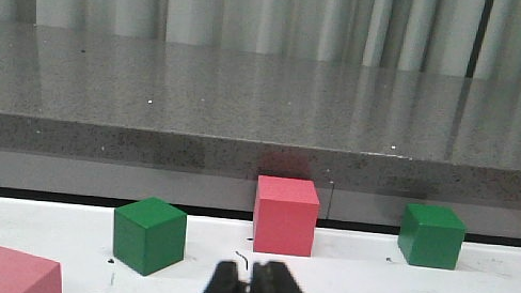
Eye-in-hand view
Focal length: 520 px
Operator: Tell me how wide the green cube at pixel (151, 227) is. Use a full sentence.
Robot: The green cube at pixel (151, 227) has a width of 6.4 cm.
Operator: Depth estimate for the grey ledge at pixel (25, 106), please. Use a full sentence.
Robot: Measured from the camera, the grey ledge at pixel (25, 106) is 57.2 cm away.
